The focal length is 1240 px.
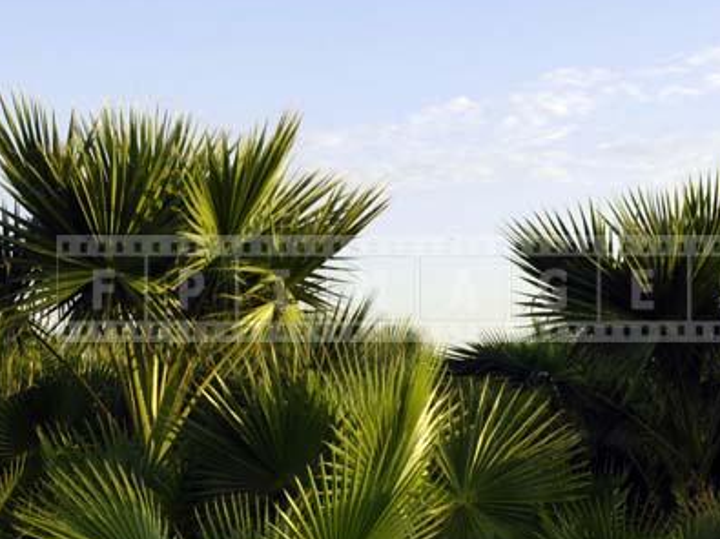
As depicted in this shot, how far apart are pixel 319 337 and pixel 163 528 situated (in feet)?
6.14

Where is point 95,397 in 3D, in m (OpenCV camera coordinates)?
(-1.96, 0.96, 9.35)

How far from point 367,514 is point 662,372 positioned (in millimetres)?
5925

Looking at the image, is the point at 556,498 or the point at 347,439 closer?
the point at 347,439

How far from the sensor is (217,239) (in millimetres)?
8751

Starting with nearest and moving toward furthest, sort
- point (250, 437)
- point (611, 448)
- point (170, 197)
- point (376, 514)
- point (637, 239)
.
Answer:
point (376, 514), point (250, 437), point (170, 197), point (637, 239), point (611, 448)

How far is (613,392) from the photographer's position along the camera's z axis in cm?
1340

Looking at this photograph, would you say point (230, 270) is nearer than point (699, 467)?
Yes

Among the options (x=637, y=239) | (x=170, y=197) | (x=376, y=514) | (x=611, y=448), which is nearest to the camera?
(x=376, y=514)

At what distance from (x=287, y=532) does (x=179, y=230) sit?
316cm

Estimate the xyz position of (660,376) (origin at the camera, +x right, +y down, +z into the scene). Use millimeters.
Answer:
(2850, 1011, 11642)

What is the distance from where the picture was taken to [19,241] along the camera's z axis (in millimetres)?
8946

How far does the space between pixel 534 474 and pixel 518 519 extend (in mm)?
300

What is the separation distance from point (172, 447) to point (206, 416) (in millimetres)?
779

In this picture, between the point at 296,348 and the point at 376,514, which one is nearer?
the point at 376,514

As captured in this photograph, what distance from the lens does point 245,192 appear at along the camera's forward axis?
29.1ft

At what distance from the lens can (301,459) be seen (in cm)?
750

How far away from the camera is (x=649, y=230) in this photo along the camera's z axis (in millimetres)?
11326

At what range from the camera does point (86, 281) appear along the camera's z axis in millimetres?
8721

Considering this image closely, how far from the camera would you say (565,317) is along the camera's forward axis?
11.3 metres

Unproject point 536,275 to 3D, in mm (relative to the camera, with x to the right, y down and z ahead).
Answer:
(1676, 61, 11705)

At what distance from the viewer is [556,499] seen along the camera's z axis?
25.3ft

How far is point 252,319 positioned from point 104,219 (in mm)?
1281
